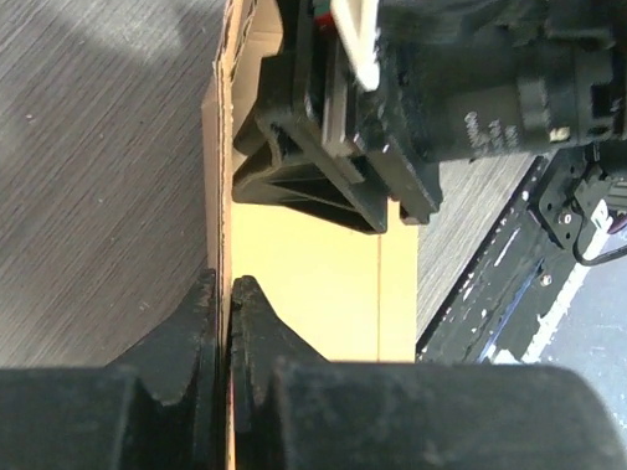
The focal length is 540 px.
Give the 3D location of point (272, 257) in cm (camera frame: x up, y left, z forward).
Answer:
(-1.2, 2.4, 29.8)

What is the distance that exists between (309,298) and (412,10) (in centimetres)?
19.3

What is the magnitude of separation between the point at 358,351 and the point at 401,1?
23.6cm

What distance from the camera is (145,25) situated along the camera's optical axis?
0.261 meters

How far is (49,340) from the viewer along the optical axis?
0.843 feet

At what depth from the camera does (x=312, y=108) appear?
5.88 inches

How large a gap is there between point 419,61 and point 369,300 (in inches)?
8.04

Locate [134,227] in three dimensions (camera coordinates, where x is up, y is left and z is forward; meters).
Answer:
(0.004, 0.095, 0.275)

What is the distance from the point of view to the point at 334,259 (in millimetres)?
325

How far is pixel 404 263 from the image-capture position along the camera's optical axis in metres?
0.356

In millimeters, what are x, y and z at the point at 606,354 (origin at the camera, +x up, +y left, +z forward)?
(-117, -285, 578)

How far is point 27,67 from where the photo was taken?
9.09 inches

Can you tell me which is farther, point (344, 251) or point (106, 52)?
point (344, 251)

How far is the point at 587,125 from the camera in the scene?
16.6 cm

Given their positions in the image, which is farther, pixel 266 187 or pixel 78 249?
pixel 78 249

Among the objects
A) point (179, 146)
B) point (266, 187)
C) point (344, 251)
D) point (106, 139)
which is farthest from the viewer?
point (344, 251)

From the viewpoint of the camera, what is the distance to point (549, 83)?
0.520 ft

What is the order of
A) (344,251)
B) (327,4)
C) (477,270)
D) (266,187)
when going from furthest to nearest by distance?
(477,270), (344,251), (266,187), (327,4)

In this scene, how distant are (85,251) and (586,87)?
22.2 centimetres

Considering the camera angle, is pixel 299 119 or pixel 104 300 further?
pixel 104 300

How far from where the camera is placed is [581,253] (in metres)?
0.516

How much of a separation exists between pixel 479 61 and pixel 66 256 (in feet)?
0.673

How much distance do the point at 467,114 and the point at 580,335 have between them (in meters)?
0.446
